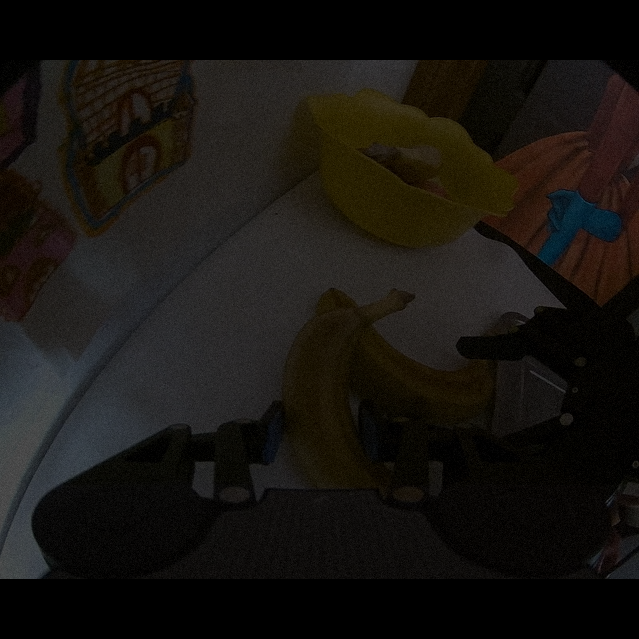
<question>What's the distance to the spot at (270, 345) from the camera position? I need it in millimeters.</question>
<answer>193 millimeters</answer>
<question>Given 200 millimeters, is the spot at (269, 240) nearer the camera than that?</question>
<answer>No</answer>
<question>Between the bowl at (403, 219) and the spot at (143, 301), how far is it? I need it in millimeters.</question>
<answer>208 millimeters</answer>
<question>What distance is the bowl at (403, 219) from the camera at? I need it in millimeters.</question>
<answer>224 millimeters</answer>
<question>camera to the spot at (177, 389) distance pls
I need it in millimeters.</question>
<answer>161 millimeters</answer>
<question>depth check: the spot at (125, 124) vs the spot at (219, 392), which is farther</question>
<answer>The spot at (219, 392)</answer>
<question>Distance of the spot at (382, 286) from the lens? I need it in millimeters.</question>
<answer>248 millimeters</answer>
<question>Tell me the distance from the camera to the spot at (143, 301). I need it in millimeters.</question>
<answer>173 millimeters</answer>
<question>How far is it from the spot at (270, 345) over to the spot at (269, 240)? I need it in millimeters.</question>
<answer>102 millimeters</answer>
